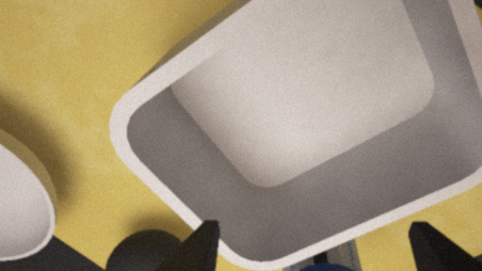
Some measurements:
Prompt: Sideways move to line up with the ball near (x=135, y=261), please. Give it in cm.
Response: 11.5 cm left

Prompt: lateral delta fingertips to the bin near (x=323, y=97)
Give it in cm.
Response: 1.8 cm right

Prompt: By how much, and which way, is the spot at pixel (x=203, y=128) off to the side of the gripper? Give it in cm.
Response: 6.5 cm left

